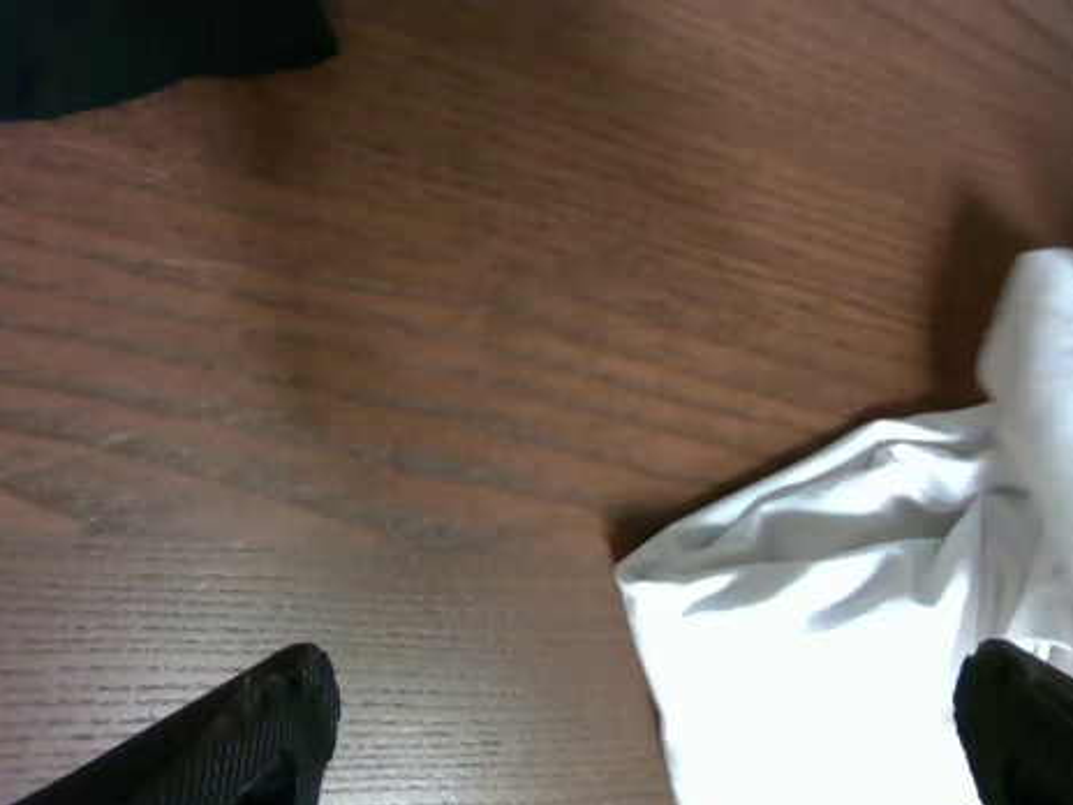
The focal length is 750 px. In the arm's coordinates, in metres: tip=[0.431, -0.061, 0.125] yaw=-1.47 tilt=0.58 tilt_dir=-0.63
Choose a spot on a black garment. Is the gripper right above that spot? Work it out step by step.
Black garment: pixel (10, 58)
Spot straight below the gripper: (460, 516)
Error right in the picture ≈ -0.098 m
Error up in the picture ≈ 0.105 m
Picture right, in the arm's axes = (cos(yaw), sin(yaw)) = (cos(-1.47), sin(-1.47)) = (0.101, -0.995)
Picture up, in the arm's axes = (-sin(yaw), cos(yaw)) = (0.995, 0.101)
Move = error right · picture right + error up · picture up = -0.098 · (0.101, -0.995) + 0.105 · (0.995, 0.101) = (0.095, 0.108) m
New position = tip + move = (0.431, -0.061) + (0.095, 0.108) = (0.526, 0.047) m
Length of the move = √(0.095² + 0.108²) = 0.144 m
Lined up (within 0.02 m)? 0.144 ≥ 0.02, so no
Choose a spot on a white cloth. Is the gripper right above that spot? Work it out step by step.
White cloth: pixel (1002, 507)
Spot straight below the gripper: (460, 516)
Error right in the picture ≈ 0.180 m
Error up in the picture ≈ -0.001 m
Picture right, in the arm's axes = (cos(yaw), sin(yaw)) = (cos(-1.47), sin(-1.47)) = (0.101, -0.995)
Picture up, in the arm's axes = (-sin(yaw), cos(yaw)) = (0.995, 0.101)
Move = error right · picture right + error up · picture up = 0.180 · (0.101, -0.995) + (-0.001) · (0.995, 0.101) = (0.017, -0.179) m
New position = tip + move = (0.431, -0.061) + (0.017, -0.179) = (0.448, -0.240) m
Length of the move = √(0.017² + (-0.179)²) = 0.180 m
Lined up (within 0.02 m)? 0.180 ≥ 0.02, so no
